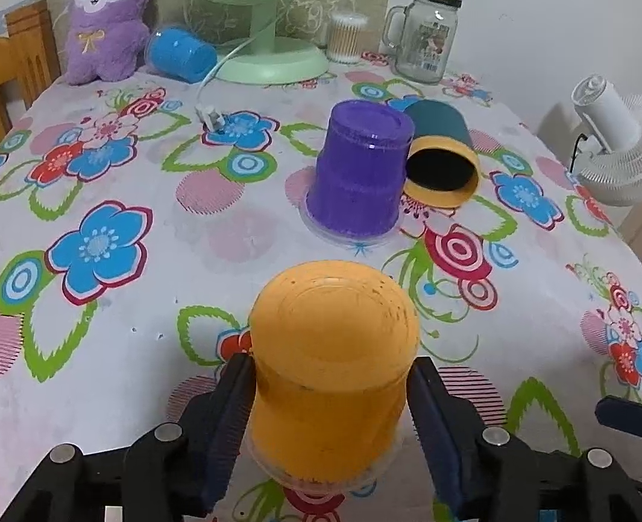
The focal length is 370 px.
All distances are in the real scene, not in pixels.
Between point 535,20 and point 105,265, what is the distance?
814 mm

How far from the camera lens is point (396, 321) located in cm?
11.7

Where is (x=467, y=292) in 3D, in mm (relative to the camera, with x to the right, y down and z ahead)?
(98, 21, 235)

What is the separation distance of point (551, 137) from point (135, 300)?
0.951 m

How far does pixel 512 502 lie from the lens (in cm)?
5.2

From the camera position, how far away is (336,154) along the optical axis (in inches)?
8.58

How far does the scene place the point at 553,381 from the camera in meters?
0.193

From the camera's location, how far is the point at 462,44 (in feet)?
1.888

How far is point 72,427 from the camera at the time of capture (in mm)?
148

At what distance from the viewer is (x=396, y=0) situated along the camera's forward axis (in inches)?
19.76

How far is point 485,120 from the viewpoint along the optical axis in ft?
1.417

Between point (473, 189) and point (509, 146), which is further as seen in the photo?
point (509, 146)

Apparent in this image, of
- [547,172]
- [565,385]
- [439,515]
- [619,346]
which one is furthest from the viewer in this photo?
[547,172]

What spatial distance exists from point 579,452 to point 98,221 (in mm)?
364

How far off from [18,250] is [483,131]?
49.7cm

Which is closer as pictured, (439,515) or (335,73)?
(439,515)

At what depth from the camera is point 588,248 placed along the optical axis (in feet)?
0.933

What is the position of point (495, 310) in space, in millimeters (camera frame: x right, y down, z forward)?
(116, 33, 227)

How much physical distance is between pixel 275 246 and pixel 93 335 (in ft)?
0.428

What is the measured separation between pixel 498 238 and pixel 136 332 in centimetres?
26.9

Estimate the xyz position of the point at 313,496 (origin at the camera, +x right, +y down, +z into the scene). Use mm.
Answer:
(-4, 108, 146)

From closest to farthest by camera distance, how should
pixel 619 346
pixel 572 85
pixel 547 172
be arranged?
pixel 619 346, pixel 547 172, pixel 572 85

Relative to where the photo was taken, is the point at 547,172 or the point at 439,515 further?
the point at 547,172
